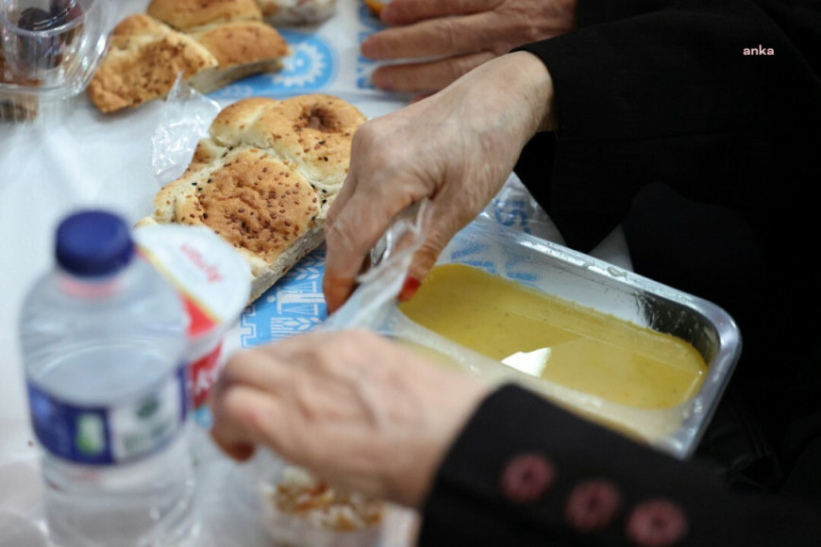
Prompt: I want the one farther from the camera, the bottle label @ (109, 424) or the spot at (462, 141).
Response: spot at (462, 141)

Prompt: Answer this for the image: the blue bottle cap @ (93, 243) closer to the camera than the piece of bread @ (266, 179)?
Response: Yes

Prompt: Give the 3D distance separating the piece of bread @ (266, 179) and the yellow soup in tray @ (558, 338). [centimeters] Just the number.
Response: 20.2

